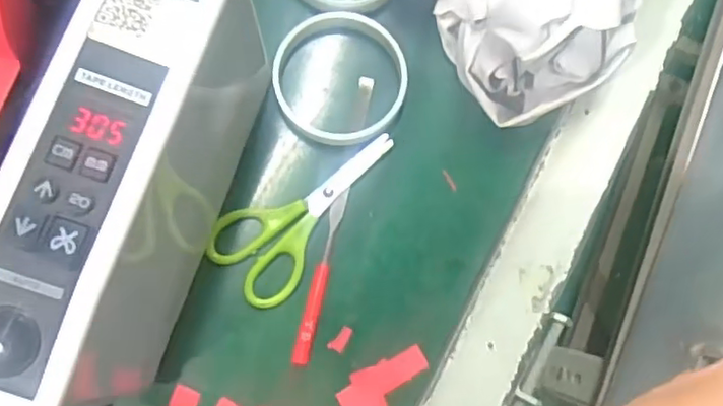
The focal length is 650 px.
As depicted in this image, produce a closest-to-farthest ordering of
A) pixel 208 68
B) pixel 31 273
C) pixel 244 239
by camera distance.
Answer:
pixel 31 273 < pixel 208 68 < pixel 244 239

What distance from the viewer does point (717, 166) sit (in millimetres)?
394

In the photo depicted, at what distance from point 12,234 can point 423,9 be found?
28.5 cm

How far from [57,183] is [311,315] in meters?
0.18

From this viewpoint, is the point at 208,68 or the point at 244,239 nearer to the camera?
the point at 208,68

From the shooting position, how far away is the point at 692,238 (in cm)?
38.8

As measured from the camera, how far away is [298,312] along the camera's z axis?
15.52 inches

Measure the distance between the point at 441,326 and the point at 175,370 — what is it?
162 millimetres

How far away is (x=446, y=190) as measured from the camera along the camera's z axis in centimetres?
42.4

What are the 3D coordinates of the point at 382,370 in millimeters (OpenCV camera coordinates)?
(13, 103, 397)

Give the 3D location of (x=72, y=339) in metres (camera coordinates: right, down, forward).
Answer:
(-0.109, 0.052, 0.250)

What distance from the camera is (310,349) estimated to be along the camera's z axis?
39.0cm

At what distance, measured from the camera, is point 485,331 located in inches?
15.82

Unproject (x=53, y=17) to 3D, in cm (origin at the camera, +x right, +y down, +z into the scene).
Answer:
(-12.8, -7.7, 27.8)

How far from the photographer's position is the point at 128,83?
0.27 metres

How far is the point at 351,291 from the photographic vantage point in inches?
15.93

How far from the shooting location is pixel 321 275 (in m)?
0.40

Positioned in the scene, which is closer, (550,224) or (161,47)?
(161,47)

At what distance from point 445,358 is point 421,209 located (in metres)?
0.10

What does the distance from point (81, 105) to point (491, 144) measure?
0.26 m

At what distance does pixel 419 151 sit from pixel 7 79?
0.23 meters

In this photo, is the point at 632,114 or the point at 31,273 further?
the point at 632,114

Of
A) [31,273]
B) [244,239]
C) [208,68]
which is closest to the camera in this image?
[31,273]
